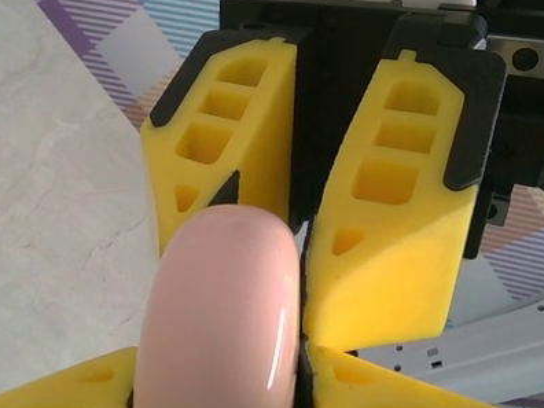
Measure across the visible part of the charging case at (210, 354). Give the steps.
True span ≈ 2.1 cm
Endpoints: (139, 348), (297, 362)
Apparent span = sqrt((297 - 139)^2 + (362 - 348)^2) = 159 px
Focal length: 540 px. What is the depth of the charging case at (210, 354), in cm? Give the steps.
Distance from the camera = focal length * true span / apparent span = 540 * 2.1 / 159 = 7.1 cm
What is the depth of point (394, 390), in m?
0.071
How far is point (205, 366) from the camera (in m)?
0.063
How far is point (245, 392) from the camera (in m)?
0.063
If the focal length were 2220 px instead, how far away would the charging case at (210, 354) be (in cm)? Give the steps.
Distance from the camera = focal length * true span / apparent span = 2220 * 2.1 / 159 = 29.3 cm
